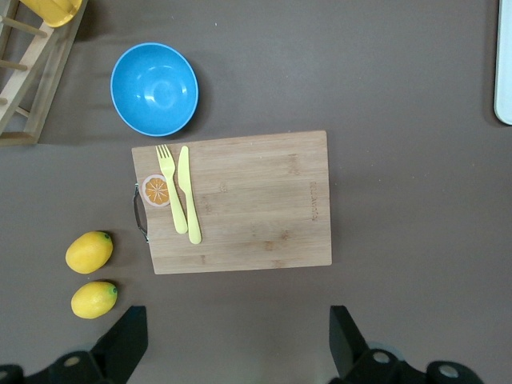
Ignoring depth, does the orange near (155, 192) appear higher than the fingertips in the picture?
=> yes
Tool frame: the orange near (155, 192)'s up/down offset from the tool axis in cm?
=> 3.4 up
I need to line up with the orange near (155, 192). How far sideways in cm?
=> 17.1 left
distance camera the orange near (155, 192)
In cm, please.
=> 54.2
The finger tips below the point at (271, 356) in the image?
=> no
